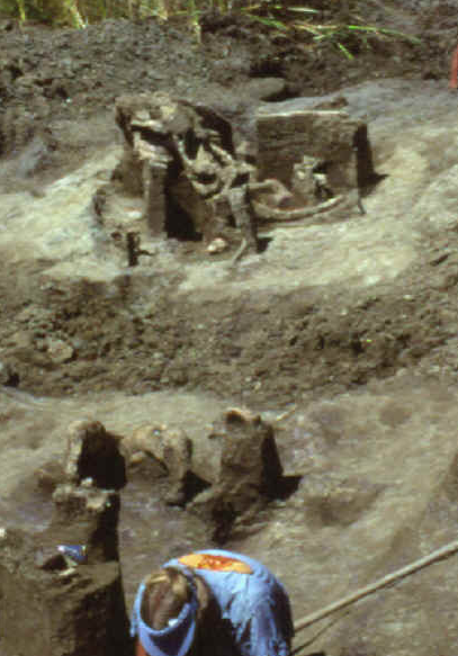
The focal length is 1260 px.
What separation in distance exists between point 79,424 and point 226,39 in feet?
20.5

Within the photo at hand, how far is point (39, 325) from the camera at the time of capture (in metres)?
8.23

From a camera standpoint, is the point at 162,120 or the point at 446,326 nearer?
the point at 446,326

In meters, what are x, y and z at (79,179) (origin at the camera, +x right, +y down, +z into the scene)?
(-1.16, -1.15, 9.78)

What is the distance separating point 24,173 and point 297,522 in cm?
483

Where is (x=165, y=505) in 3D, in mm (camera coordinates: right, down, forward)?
(-339, 958, 6818)

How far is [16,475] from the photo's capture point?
6.96 meters

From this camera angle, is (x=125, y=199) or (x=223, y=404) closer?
(x=223, y=404)

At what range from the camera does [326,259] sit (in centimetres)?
828

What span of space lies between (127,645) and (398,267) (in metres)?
3.46

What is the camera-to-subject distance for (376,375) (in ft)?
24.7

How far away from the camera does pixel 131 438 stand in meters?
7.04

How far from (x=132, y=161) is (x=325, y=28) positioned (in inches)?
155

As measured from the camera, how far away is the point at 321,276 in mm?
8072

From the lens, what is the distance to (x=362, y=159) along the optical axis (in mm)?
9148

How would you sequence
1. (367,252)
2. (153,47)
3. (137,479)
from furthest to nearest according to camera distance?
1. (153,47)
2. (367,252)
3. (137,479)

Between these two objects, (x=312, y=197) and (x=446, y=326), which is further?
(x=312, y=197)

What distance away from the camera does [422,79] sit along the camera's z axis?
11.9 metres

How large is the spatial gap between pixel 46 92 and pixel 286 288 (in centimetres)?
406

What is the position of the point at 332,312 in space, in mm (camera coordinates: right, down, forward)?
(634, -97, 7737)

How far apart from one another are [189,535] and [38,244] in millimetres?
3029

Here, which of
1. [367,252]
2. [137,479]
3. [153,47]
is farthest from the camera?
[153,47]

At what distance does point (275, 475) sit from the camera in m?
6.56
